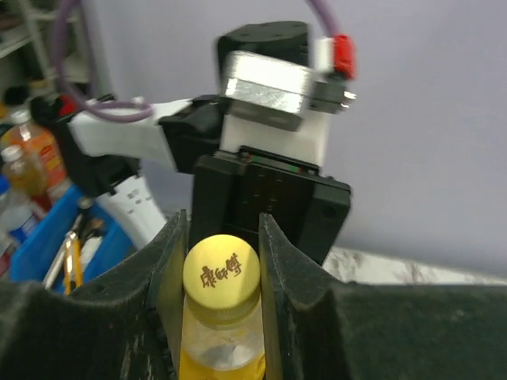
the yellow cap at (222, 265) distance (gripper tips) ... 36 mm
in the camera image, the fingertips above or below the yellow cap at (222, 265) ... above
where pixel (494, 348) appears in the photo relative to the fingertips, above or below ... below
